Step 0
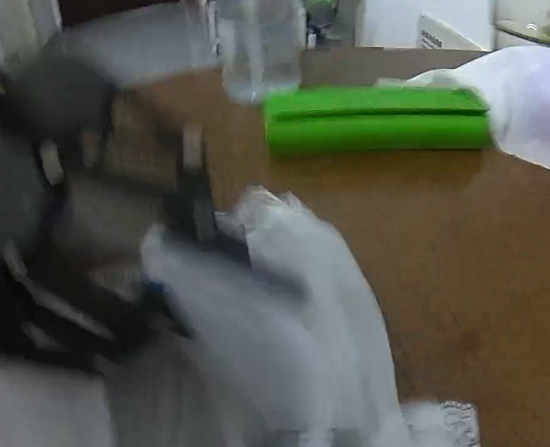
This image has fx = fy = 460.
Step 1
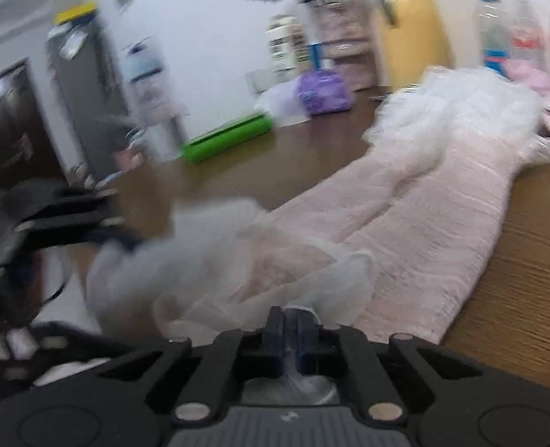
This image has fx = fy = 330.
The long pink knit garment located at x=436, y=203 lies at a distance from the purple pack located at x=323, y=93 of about 422mm.
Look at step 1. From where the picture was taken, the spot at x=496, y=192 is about 198mm away.
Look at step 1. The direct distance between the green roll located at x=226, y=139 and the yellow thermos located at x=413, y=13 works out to 448mm.
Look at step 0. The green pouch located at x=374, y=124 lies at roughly 303mm from the camera.
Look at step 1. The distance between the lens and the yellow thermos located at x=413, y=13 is 513mm.
